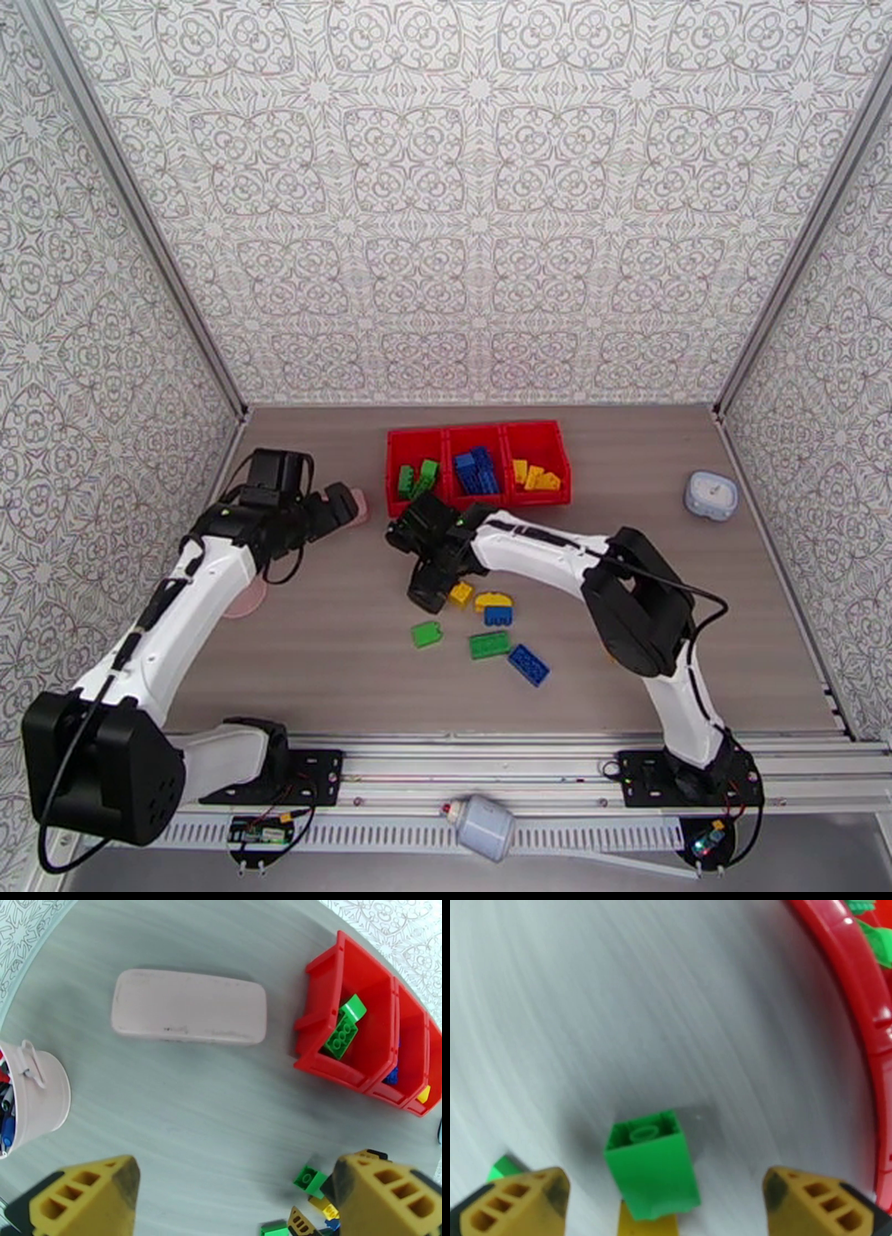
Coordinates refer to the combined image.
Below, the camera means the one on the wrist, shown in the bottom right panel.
Q1. Fingertips to the containers seen at (855, 988), what's the distance?
A1. 0.135 m

Q2. Hey, is the yellow brick seen at (646, 1226) within 0.02 m of your fingertips right now? Answer yes or no.
A2. no

Q3. Exercise: find the lateral displacement from the fingertips to the green brick seen at (651, 1171).
A3. 0.009 m left

